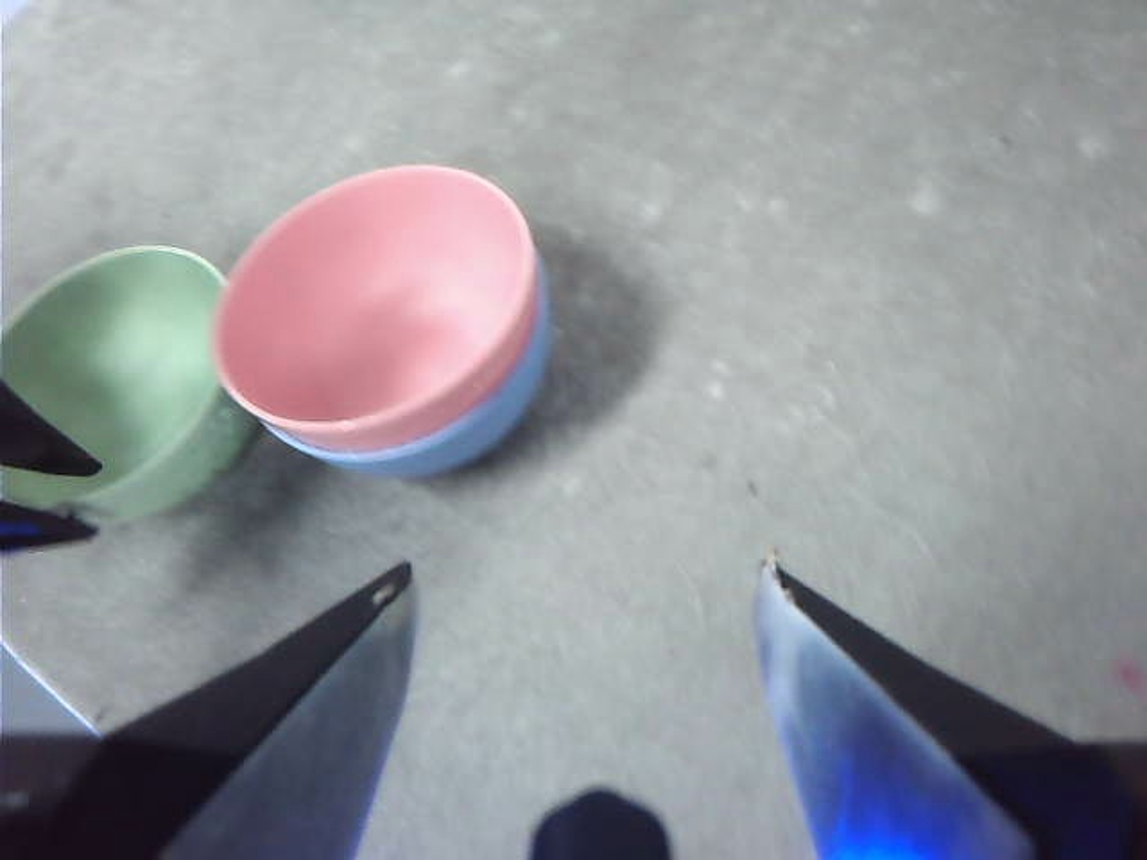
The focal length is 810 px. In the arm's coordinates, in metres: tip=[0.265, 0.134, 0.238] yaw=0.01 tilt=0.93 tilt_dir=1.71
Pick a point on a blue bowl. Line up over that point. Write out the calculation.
Blue bowl: at (463, 439)
Going straight down, the gripper lands at: (673, 781)
Offset right in the picture ≈ -0.074 m
Offset up in the picture ≈ 0.118 m
Picture right, in the arm's axes = (cos(yaw), sin(yaw)) = (cos(0.01), sin(0.01)) = (1.000, 0.010)
Picture up, in the arm's axes = (-sin(yaw), cos(yaw)) = (-0.010, 1.000)
Move = offset right × picture right + offset up × picture up = -0.074 × (1.000, 0.010) + 0.118 × (-0.010, 1.000) = (-0.075, 0.117) m
Goal = tip + move = (0.265, 0.134) + (-0.075, 0.117) = (0.190, 0.251) m
Distance to move = √((-0.075)² + 0.117²) = 0.139 m
Lined up before the move (within 0.02 m)? 0.139 ≥ 0.02, so no
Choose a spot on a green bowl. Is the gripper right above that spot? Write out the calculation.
Green bowl: at (104, 350)
Going straight down, the gripper lands at: (673, 781)
Offset right in the picture ≈ -0.304 m
Offset up in the picture ≈ 0.223 m
Picture right, in the arm's axes = (cos(yaw), sin(yaw)) = (cos(0.01), sin(0.01)) = (1.000, 0.010)
Picture up, in the arm's axes = (-sin(yaw), cos(yaw)) = (-0.010, 1.000)
Move = offset right × picture right + offset up × picture up = -0.304 × (1.000, 0.010) + 0.223 × (-0.010, 1.000) = (-0.306, 0.220) m
Goal = tip + move = (0.265, 0.134) + (-0.306, 0.220) = (-0.041, 0.354) m
Distance to move = √((-0.306)² + 0.220²) = 0.377 m
Lined up (within 0.02 m)? 0.377 ≥ 0.02, so no
